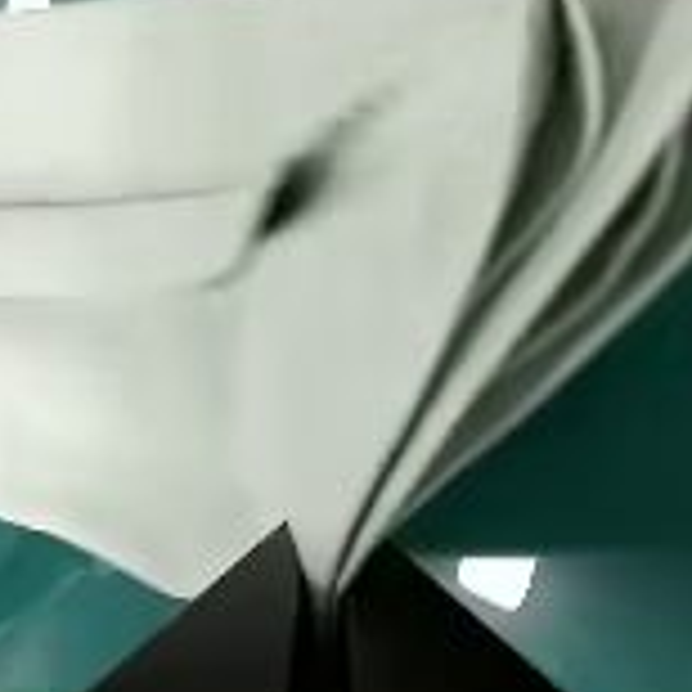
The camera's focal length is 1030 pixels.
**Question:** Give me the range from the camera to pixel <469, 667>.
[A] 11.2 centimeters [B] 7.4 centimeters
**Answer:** [A] 11.2 centimeters

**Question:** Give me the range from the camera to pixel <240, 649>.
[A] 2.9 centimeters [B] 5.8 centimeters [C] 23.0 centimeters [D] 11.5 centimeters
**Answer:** [D] 11.5 centimeters

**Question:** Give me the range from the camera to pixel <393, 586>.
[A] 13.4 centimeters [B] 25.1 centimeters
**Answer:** [A] 13.4 centimeters

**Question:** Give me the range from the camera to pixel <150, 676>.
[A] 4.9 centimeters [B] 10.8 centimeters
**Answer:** [B] 10.8 centimeters

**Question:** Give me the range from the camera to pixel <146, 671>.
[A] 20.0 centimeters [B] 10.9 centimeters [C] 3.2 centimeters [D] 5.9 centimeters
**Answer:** [B] 10.9 centimeters

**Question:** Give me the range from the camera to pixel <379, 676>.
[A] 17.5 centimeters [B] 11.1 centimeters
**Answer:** [B] 11.1 centimeters

